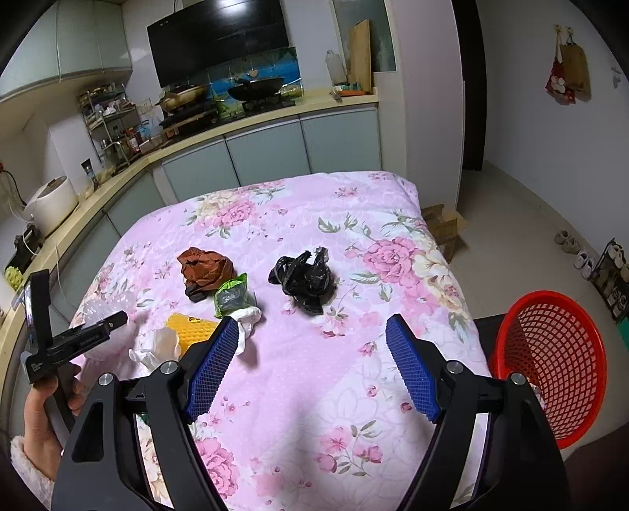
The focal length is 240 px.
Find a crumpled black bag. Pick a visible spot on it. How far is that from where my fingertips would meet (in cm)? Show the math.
Where the fingertips would meet: at (314, 324), depth ≈ 12.9 cm
Crumpled black bag: at (307, 279), depth ≈ 24.4 cm
Ahead = object depth - fingertip depth = 24.4 - 12.9 = 11.5 cm
Right of the fingertips ≈ -0.6 cm
Down from the fingertips ≈ -1.5 cm
Straight-line distance = √(ahead² + right² + down²) = √(11.5² + (-0.6)² + (-1.5)²) = 11.6 cm
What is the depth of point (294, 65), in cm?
119.3
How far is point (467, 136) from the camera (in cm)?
165.6
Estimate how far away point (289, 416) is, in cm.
17.1
